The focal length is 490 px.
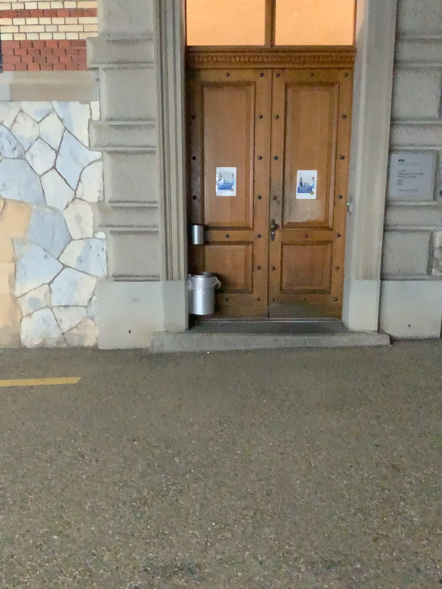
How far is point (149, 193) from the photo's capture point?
4.84m

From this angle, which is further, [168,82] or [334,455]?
[168,82]

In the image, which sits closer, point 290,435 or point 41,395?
point 290,435

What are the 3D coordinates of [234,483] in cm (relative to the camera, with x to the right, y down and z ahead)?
(8, 108, 271)

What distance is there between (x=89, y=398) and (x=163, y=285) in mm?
1485

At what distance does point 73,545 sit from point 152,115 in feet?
12.7

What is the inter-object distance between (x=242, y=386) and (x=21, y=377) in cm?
198

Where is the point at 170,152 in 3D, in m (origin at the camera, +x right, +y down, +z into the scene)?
(-0.48, -1.32, 4.74)

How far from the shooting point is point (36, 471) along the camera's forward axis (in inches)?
114

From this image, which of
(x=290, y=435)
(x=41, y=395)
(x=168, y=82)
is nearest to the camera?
(x=290, y=435)

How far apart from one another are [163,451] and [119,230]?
2.59m

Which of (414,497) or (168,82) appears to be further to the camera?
(168,82)

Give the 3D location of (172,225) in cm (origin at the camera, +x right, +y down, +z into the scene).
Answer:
(-47, -63, 489)

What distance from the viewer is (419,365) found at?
170 inches

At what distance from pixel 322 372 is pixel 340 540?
6.89ft

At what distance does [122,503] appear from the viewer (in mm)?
2562

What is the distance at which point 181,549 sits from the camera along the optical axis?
222cm

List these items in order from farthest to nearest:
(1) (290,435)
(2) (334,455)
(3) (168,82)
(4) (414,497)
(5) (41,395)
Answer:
(3) (168,82) > (5) (41,395) > (1) (290,435) > (2) (334,455) > (4) (414,497)

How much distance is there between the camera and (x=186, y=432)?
3.30 meters

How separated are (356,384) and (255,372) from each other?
0.87 meters

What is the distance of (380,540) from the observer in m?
2.24

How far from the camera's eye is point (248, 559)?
7.07 ft

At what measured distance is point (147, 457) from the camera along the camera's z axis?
300 cm
